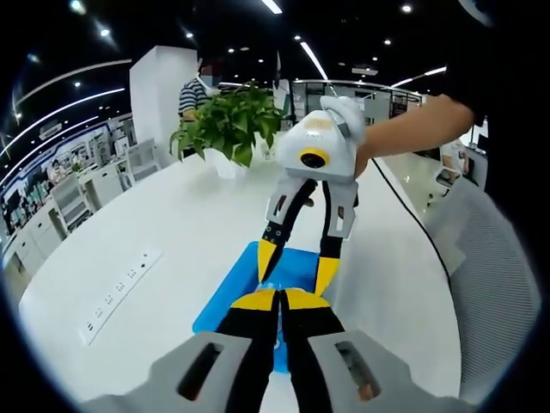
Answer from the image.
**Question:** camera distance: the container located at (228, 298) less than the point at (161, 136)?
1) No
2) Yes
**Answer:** 2

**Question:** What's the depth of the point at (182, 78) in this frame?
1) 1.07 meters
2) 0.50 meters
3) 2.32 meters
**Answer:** 3

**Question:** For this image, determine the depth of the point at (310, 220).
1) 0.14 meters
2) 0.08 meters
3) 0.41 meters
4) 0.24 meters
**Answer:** 3

